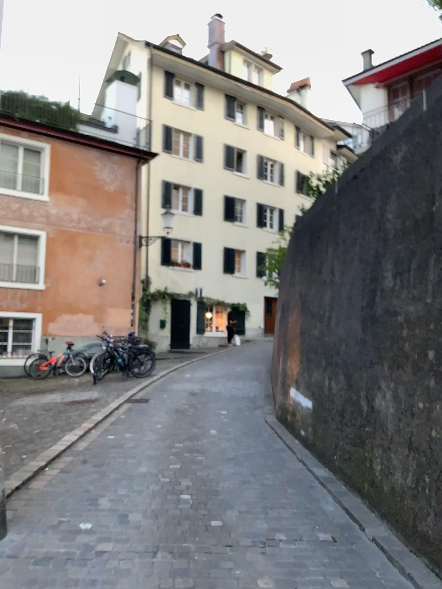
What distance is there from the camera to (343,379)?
14.6 feet

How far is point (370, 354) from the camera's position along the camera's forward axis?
3.94 meters

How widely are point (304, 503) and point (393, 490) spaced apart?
757 mm

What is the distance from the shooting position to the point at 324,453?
4.62 m

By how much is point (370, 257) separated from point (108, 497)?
2805 mm

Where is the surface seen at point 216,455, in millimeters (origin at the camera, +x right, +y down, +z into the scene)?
(-36, 1638, 4844)

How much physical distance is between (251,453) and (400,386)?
6.75ft

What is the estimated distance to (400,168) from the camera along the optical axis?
12.3 feet

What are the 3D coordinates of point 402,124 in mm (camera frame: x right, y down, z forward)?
(1391, -1248, 3771)

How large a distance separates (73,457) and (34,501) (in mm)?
1122

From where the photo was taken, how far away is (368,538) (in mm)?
3176

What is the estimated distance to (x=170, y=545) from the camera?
298cm

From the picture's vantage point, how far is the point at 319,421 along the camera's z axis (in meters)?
4.88

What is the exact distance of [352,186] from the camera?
478cm

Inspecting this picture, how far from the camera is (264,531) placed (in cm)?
324

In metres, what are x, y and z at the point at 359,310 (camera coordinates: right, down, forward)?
(1.19, 0.19, 4.25)
